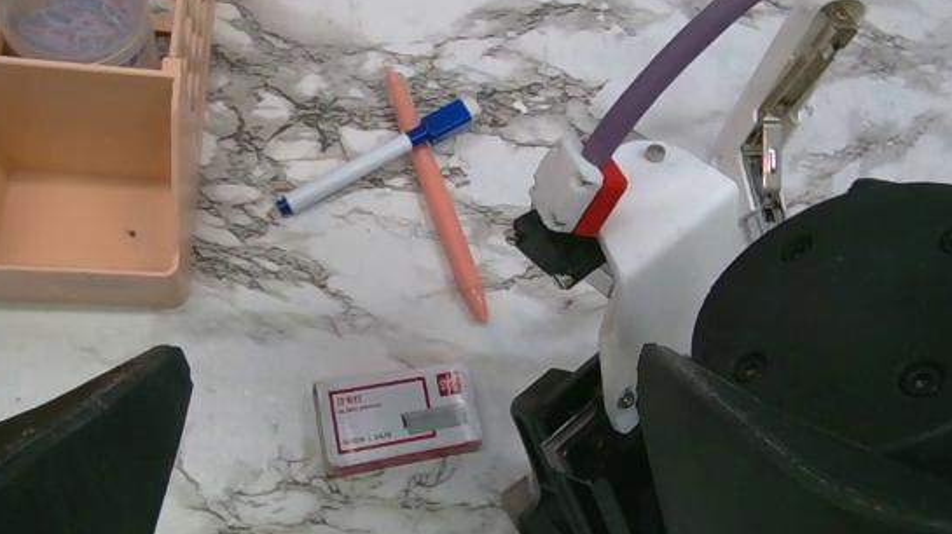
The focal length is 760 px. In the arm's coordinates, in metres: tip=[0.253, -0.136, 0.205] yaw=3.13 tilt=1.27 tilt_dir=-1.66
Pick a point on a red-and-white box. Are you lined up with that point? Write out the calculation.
Red-and-white box: at (395, 419)
Where the gripper would land, going straight down: (326, 479)
Offset right in the image ~ 0.027 m
Offset up in the image ~ 0.024 m
Image right, in the arm's axes = (cos(yaw), sin(yaw)) = (cos(3.13), sin(3.13)) = (-1.000, 0.012)
Image up, in the arm's axes = (-sin(yaw), cos(yaw)) = (-0.012, -1.000)
Move = offset right * image right + offset up * image up = 0.027 * (-1.000, 0.012) + 0.024 * (-0.012, -1.000) = (-0.027, -0.024) m
New position = tip + move = (0.253, -0.136) + (-0.027, -0.024) = (0.226, -0.160) m
Distance to move = sqrt((-0.027)**2 + (-0.024)**2) = 0.036 m
Lined up (within 0.02 m)? 0.036 >= 0.02, so no
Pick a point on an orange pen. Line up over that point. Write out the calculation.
Orange pen: at (432, 184)
Where the gripper would land, going straight down: (326, 479)
Offset right in the image ~ 0.043 m
Offset up in the image ~ 0.141 m
Image right, in the arm's axes = (cos(yaw), sin(yaw)) = (cos(3.13), sin(3.13)) = (-1.000, 0.012)
Image up, in the arm's axes = (-sin(yaw), cos(yaw)) = (-0.012, -1.000)
Move = offset right * image right + offset up * image up = 0.043 * (-1.000, 0.012) + 0.141 * (-0.012, -1.000) = (-0.045, -0.140) m
New position = tip + move = (0.253, -0.136) + (-0.045, -0.140) = (0.208, -0.276) m
Distance to move = sqrt((-0.045)**2 + (-0.140)**2) = 0.147 m
Lined up before moving (within 0.02 m)? 0.147 >= 0.02, so no
